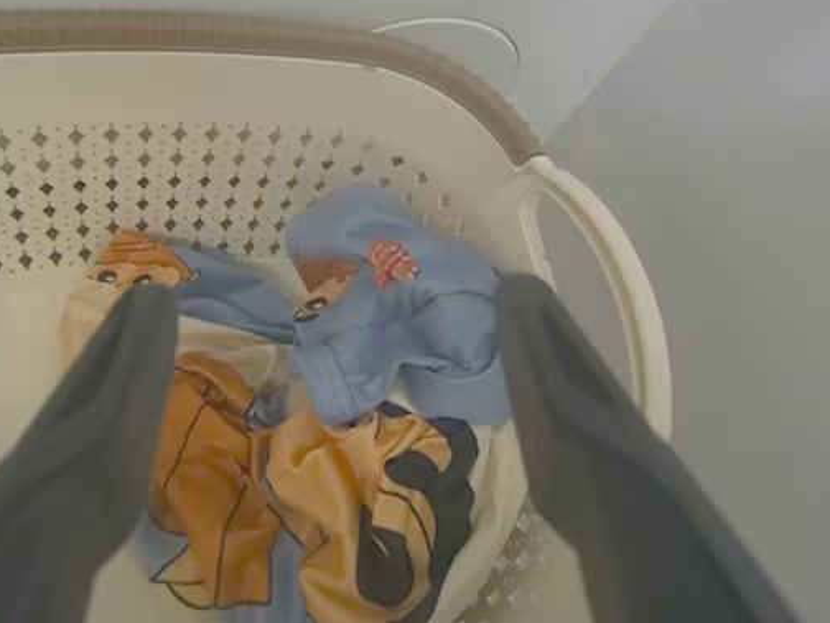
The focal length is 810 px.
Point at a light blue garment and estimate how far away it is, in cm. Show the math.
Location: (405, 333)
Endpoints: (388, 193), (402, 391)
Span in the image = sqrt((402 - 388)**2 + (391 - 193)**2) = 198 px
Actual span ~ 7.1 cm
Distance from the camera = focal length * actual span / span in the image = 810 * 7.1 / 198 = 29.0 cm
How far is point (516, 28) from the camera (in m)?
0.34
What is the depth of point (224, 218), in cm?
36.8
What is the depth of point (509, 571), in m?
0.27
